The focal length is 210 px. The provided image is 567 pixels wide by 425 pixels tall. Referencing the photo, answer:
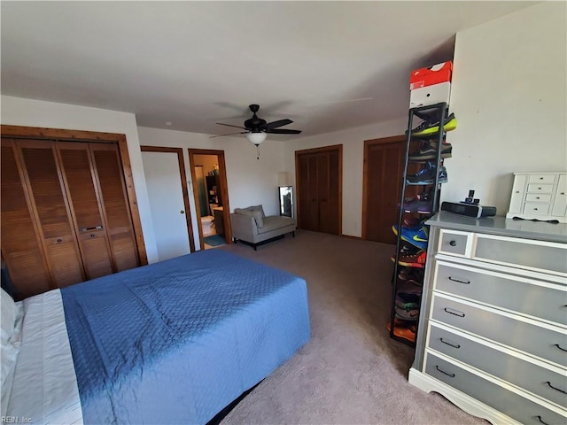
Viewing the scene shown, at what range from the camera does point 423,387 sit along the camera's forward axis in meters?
1.43

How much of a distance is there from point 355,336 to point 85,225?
3276 millimetres

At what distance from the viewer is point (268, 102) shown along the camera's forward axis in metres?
2.64

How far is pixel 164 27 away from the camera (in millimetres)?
1285

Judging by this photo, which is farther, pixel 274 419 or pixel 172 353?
pixel 274 419

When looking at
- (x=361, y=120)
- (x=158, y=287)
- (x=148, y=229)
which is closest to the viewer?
(x=158, y=287)

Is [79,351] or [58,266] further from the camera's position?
[58,266]

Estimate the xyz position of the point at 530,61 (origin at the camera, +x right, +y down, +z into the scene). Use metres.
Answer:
(1.41, -0.86, 1.23)

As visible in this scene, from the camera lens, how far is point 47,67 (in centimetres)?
166

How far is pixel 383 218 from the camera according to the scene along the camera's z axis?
14.3 ft

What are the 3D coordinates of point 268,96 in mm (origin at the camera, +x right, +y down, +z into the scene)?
(-168, -1332, 2469)

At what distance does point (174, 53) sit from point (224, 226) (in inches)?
147

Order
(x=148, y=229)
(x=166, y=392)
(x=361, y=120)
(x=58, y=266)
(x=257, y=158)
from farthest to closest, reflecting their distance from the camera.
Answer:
(x=257, y=158) > (x=361, y=120) > (x=148, y=229) > (x=58, y=266) > (x=166, y=392)

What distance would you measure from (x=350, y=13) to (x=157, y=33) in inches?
46.1

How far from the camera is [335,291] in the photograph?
2.69 meters

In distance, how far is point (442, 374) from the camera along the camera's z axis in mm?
1347

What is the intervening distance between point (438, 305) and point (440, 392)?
0.57 meters

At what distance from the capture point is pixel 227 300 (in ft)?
4.84

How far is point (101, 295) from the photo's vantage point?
160 centimetres

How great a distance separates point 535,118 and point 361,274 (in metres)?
2.39

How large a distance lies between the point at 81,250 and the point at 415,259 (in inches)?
141

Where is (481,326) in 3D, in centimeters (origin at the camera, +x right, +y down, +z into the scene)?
(109, 63, 118)

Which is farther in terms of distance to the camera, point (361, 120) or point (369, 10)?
point (361, 120)
